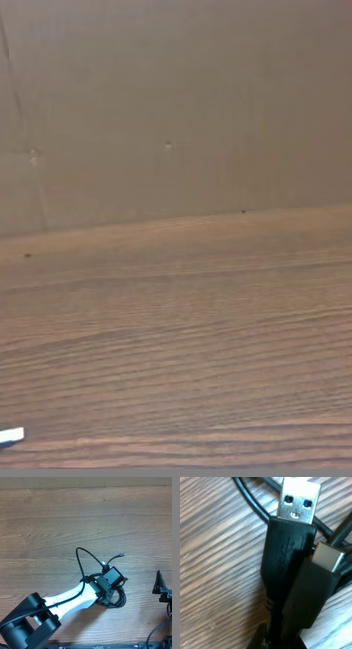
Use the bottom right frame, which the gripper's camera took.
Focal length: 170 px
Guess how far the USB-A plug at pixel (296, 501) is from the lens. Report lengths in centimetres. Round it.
6 centimetres.
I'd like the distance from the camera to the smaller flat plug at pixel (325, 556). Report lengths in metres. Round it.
0.06 metres.
